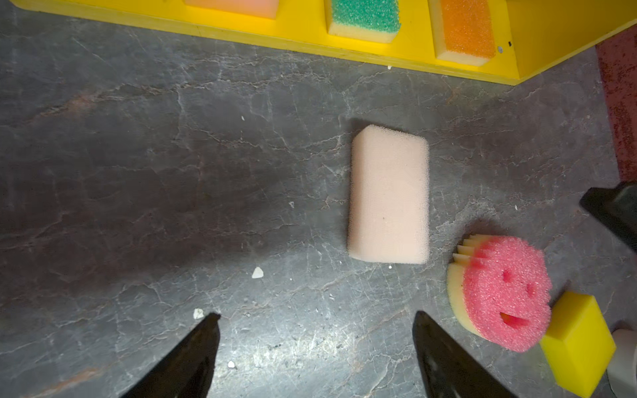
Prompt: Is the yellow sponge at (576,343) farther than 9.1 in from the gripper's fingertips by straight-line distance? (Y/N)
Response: Y.

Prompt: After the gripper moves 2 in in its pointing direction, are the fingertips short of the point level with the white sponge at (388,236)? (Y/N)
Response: Y.

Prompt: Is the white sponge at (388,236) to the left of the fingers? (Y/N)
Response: N.

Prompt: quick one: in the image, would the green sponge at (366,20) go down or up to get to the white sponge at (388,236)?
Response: down

